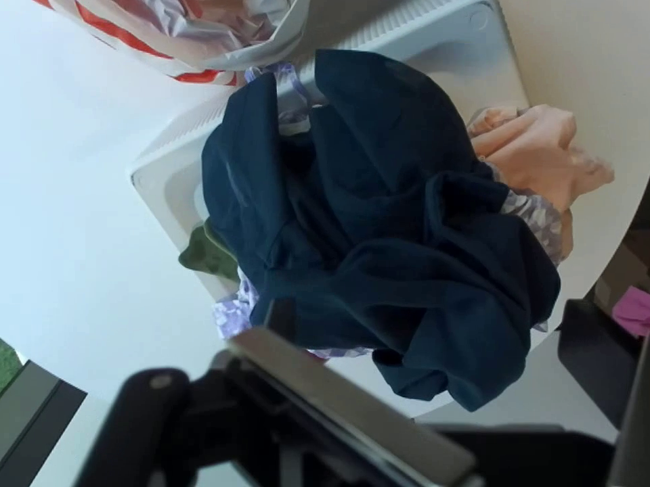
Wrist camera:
how much further is the mottled lilac-and-white cloth located at (234, 315) than the peach cloth located at (534, 159) from the cam
Use metres. Roughly is fine. Tell me briefly.
Answer: Around 0.11m deeper.
Using depth, how far is the large cloth located at (367, 210) from the peach cloth located at (534, 159), in metres? Roughly is fine. Tell me briefly.
Answer: Roughly 0.17m.
Estimate the distance from the camera to the large cloth located at (367, 210). Use metres. Roughly is fine. Tell me briefly.
Answer: Depth: 0.32m.
